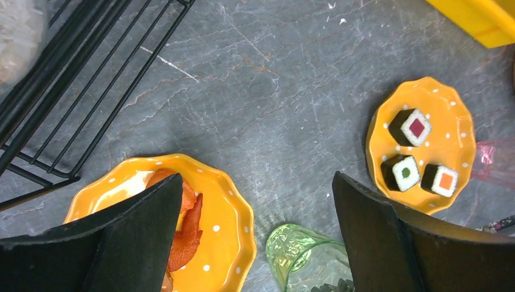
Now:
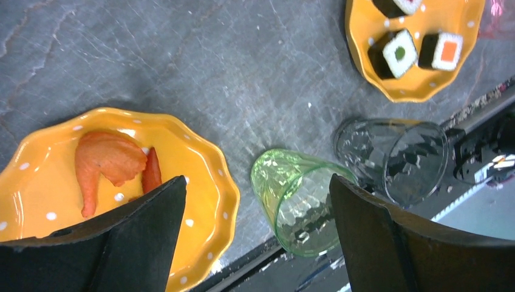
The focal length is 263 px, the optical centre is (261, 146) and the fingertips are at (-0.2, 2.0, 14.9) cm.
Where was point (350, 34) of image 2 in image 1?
[368, 149]
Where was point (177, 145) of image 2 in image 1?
[220, 197]
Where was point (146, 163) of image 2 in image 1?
[194, 204]
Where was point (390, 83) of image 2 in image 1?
[396, 194]
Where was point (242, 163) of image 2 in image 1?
[262, 228]
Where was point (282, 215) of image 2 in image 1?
[290, 286]
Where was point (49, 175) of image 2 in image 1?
[123, 191]
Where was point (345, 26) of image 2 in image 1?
[366, 142]
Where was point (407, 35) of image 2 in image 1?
[413, 161]
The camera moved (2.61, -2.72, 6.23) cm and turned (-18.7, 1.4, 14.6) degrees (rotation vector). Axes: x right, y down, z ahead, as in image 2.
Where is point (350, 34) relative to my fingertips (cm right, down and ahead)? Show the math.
In image 1: (368, 149)
Lens distortion: small
Without the rotation = (368, 149) rotated by (18.7, -1.4, -14.6) degrees = (353, 33)
Parallax in x = 353 - 350 = 3 px, too small to triangulate
Depth ≈ 26.4 cm
Right of the camera = (x - centre x) · depth / focal length = (350 - 261) · 26.4 / 263 = 8.9 cm
Down from the camera = (y - centre y) · depth / focal length = (34 - 146) · 26.4 / 263 = -11.2 cm
From the fingertips = (right, down, depth) - fingertips = (8.9, -11.2, 26.4) - (-0.2, 2.0, 14.9) = (9.1, -13.2, 11.5) cm
Would closing now pinch that exact spot? no
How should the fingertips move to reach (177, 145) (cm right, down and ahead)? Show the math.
In image 1: (220, 197)
Lens distortion: small
Without the rotation = (220, 197) rotated by (18.7, -1.4, -14.6) degrees = (217, 121)
Parallax in x = 217 - 177 = 40 px
Pixels from centre = 217 - 261 = -44 px
Depth = (focal length · move right - pixels from centre · move ahead) / parallax = (263 · 2.61 - (-44) · 6.23) / 40 = (686.43 - (-274.12)) / 40 = 960.55 / 40 = 24.0 cm
Right of the camera ≈ -7.8 cm
Down from the camera ≈ 0.0 cm
From the fingertips = (right, down, depth) - fingertips = (-7.8, 0.0, 24.0) - (-0.2, 2.0, 14.9) = (-7.6, -2.0, 9.1) cm
Would closing now pinch that exact spot? no
